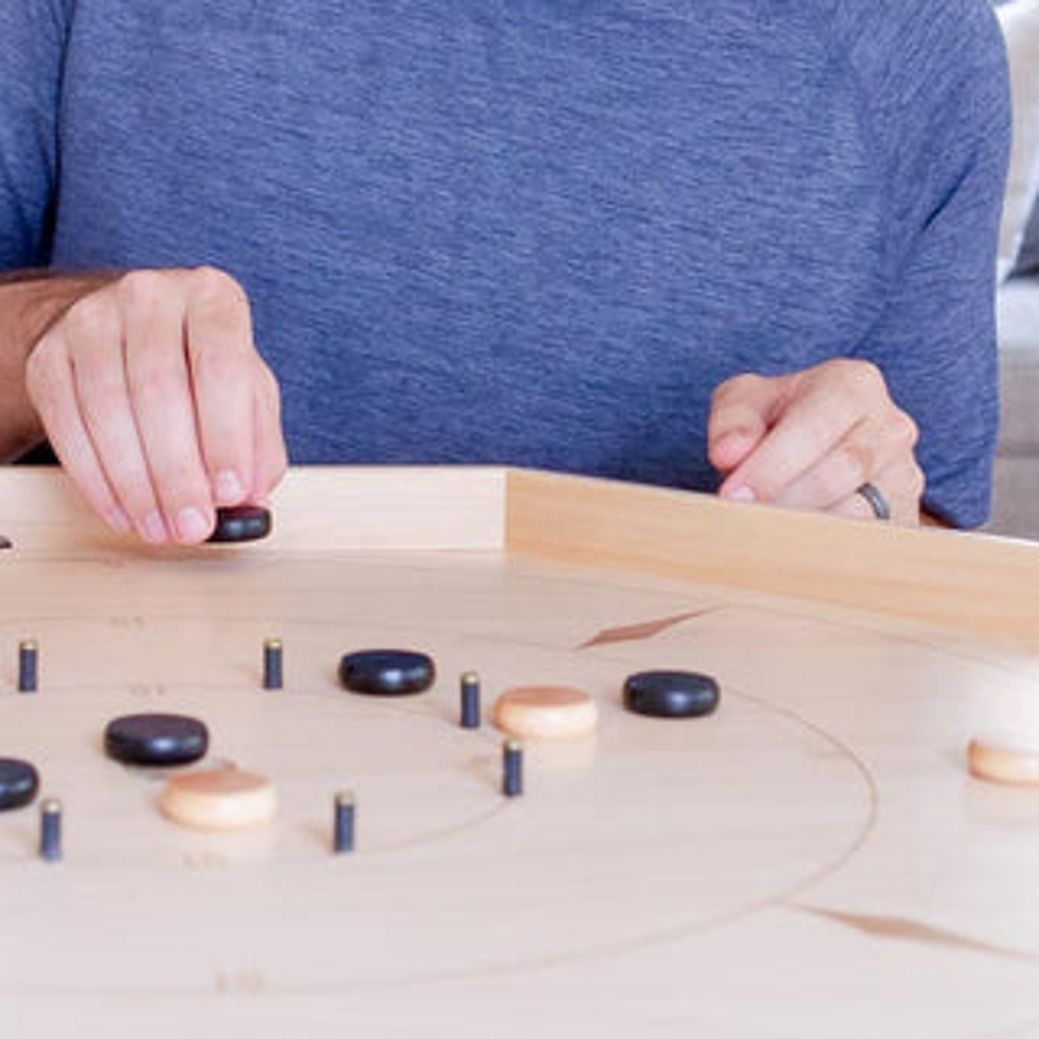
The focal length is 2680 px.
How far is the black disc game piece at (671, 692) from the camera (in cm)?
91.9
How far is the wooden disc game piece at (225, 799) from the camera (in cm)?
78.0
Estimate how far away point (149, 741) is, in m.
0.833
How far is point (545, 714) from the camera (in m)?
0.886
